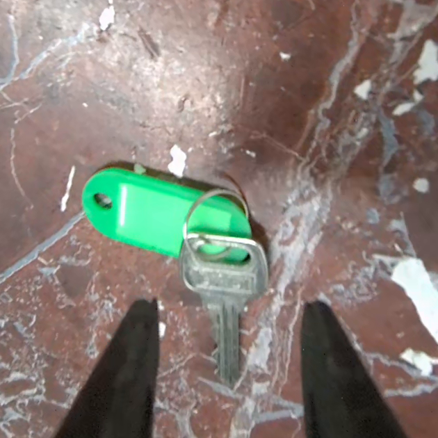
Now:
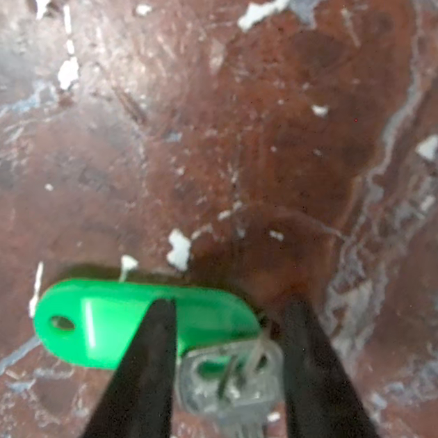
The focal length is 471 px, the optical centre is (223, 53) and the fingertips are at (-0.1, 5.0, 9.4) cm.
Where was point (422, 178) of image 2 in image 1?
[358, 113]
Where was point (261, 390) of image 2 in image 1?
[243, 280]
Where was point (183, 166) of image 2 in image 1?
[184, 93]
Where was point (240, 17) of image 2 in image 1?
out of view
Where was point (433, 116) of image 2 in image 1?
[366, 65]
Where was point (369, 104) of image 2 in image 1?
[320, 53]
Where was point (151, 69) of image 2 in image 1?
[166, 18]
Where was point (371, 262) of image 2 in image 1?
[320, 179]
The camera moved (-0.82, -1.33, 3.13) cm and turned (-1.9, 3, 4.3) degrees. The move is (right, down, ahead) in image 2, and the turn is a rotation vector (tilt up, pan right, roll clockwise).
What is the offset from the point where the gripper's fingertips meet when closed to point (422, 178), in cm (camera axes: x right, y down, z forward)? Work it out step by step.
In image 1: (358, 113)
Lens distortion: small
With the camera's turn undone = (358, 113) rotated by (1.9, -3, -4.3) degrees = (335, 87)
Parallax in y = 87 - 178 = -91 px
Pixels from centre = 87 - 53 = 34 px
Depth = (focal length * move down - pixels from centre * move ahead) / parallax = (471 * (-1.33) - 34 * 3.13) / (-91) = (-626.43 - 106.42) / (-91) = -732.85 / (-91) = 8.1 cm
Right of the camera = (x - centre x) * depth / focal length = (422 - 223) * 8.1 / 471 = 3.4 cm
Down from the camera = (y - centre y) * depth / focal length = (178 - 53) * 8.1 / 471 = 2.1 cm
From the fingertips = (right, down, depth) - fingertips = (3.4, 2.1, 8.1) - (-0.1, 5.0, 9.4) = (3.5, -2.9, -1.3) cm
Between the fingers? no
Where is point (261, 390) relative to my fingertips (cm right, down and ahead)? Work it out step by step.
In image 1: (243, 280)
Lens distortion: small
With the camera's turn undone = (243, 280) rotated by (1.9, -3, -4.3) degrees = (234, 260)
Parallax in y = 260 - 390 = -130 px
Pixels from centre = 260 - 53 = 207 px
Depth = (focal length * move down - pixels from centre * move ahead) / parallax = (471 * (-1.33) - 207 * 3.13) / (-130) = (-626.43 - 647.91) / (-130) = -1274.34 / (-130) = 9.8 cm
Right of the camera ≈ 0.8 cm
Down from the camera ≈ 6.5 cm
From the fingertips = (right, down, depth) - fingertips = (0.8, 6.5, 9.8) - (-0.1, 5.0, 9.4) = (0.9, 1.5, 0.4) cm
Between the fingers? maybe
